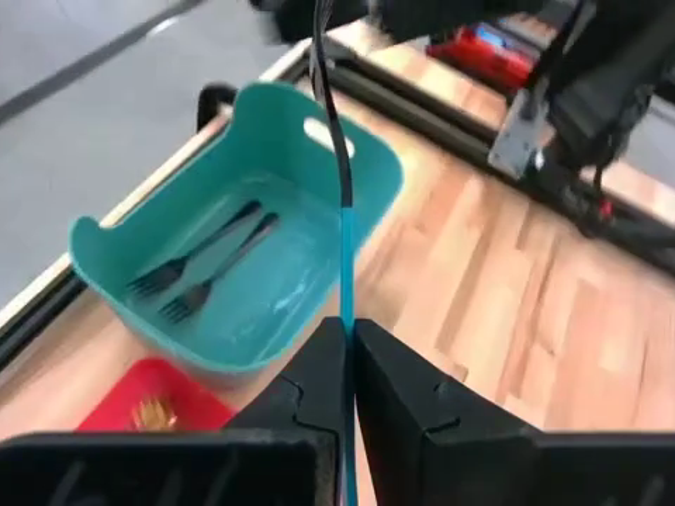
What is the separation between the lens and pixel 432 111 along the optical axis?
659 millimetres

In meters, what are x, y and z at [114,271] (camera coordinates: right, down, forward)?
(-0.196, 0.017, 0.387)

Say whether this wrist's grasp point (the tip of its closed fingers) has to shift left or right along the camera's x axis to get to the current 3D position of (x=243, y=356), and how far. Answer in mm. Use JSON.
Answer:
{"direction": "left", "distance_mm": 91}

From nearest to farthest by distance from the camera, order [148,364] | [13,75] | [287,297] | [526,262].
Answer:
[148,364] → [287,297] → [526,262] → [13,75]

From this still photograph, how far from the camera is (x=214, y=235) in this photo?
0.47 metres

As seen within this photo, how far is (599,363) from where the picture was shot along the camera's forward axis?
0.52 metres

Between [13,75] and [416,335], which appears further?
[13,75]

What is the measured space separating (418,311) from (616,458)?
1.536 feet

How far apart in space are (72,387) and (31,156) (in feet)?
4.53

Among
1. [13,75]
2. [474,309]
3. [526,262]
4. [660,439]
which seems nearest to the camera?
[660,439]

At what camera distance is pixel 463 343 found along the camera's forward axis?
0.49 meters

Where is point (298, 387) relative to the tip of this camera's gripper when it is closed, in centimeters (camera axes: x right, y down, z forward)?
(-0.9, 0.0, -4.0)

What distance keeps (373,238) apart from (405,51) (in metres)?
0.36

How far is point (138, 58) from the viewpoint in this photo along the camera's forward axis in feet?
5.84

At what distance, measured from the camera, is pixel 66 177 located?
1.42m

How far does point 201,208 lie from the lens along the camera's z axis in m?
0.47

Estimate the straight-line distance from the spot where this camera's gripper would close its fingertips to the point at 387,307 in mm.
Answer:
385

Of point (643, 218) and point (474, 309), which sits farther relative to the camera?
point (643, 218)

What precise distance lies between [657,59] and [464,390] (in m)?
0.55

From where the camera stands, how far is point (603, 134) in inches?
20.74

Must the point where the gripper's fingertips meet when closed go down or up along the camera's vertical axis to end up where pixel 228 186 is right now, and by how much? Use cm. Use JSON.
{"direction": "up", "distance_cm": 9.4}

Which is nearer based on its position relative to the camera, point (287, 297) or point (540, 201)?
point (287, 297)

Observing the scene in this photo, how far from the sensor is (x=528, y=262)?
0.57 meters

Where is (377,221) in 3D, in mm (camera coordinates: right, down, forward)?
(33, -27, 391)

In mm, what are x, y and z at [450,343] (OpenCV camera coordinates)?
(118, 96, 487)

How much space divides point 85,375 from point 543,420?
43.9 centimetres

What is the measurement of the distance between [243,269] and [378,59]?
41.5 cm
